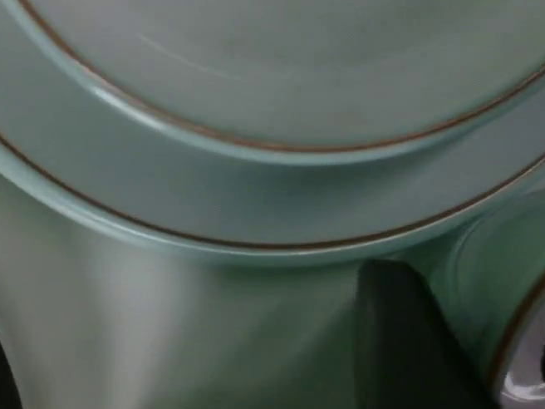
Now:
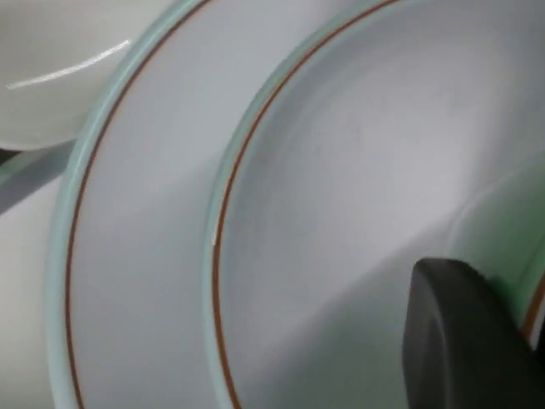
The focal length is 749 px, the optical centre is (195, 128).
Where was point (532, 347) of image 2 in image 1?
on the gripper
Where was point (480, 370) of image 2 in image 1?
on the gripper
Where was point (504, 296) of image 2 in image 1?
on the gripper
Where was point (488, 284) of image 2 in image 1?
on the gripper
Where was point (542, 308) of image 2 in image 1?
on the gripper
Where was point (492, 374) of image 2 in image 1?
on the gripper
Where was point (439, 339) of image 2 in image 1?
on the gripper
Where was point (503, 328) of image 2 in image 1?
on the gripper
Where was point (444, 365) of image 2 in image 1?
on the gripper
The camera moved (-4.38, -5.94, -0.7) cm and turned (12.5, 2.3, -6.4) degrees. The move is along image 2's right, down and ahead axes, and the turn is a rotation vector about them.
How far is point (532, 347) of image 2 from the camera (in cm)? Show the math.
Same point in image 1: it moves with the camera, so can't triangulate
Estimated depth ~ 9.4 cm
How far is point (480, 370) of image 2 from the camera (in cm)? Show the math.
Same point in image 1: it moves with the camera, so can't triangulate
Estimated depth ~ 8.7 cm
